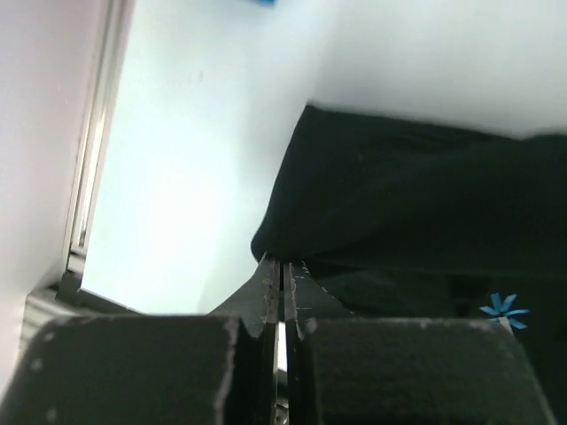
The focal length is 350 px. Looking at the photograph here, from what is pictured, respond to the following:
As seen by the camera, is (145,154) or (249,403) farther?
(145,154)

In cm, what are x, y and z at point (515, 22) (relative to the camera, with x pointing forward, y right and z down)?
(34.7, 22.8, -18.8)

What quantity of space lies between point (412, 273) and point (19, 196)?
480 millimetres

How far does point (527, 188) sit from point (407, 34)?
199 mm

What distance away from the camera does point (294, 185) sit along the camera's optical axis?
1.223ft

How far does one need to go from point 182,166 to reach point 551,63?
0.416 meters

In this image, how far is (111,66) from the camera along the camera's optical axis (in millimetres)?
459

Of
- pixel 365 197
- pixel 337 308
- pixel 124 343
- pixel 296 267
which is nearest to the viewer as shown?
pixel 124 343

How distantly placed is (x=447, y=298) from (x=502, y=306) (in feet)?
0.188

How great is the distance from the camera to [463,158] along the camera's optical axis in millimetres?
344

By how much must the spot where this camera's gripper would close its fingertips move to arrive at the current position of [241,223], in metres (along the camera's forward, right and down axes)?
(0.282, -0.055, -0.002)

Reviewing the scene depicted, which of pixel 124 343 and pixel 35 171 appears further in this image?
pixel 35 171

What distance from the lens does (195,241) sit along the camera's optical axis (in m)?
0.447

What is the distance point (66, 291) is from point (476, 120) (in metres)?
0.594

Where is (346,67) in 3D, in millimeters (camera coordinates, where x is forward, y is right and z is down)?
(380, 65, -156)

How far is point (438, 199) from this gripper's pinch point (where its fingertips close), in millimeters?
240

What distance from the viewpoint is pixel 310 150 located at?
378 mm

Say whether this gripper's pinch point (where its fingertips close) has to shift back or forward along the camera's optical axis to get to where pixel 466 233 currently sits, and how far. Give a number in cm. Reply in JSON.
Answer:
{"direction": "forward", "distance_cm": 18.8}

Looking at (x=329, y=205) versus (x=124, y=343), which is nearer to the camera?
(x=124, y=343)

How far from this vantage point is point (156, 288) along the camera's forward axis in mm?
469

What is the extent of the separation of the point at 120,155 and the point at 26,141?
0.103 metres

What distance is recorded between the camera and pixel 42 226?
0.476 metres

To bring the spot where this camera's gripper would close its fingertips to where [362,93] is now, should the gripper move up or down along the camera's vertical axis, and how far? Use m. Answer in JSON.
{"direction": "up", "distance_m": 0.146}

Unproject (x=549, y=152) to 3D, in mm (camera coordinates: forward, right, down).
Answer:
(340, 259, -56)

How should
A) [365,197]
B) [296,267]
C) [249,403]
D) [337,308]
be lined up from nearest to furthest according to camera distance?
[249,403], [337,308], [296,267], [365,197]

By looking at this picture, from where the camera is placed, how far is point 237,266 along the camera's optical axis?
1.445 feet

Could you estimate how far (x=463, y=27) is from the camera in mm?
354
